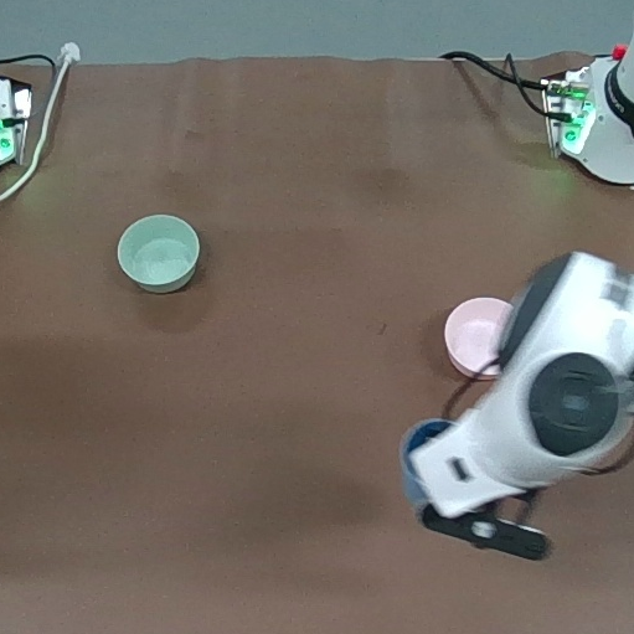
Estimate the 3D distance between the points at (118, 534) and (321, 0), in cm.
206.8
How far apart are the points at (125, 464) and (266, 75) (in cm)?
70.3
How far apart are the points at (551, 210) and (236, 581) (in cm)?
74.7
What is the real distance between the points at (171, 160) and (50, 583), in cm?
68.7
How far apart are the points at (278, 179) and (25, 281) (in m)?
0.42
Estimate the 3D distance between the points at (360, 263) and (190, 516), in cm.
46.0
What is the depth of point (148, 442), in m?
1.15
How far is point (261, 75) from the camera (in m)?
1.36
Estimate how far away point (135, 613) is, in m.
1.06
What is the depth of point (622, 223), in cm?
125.4
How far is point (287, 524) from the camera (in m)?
1.10
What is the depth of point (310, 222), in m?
1.25
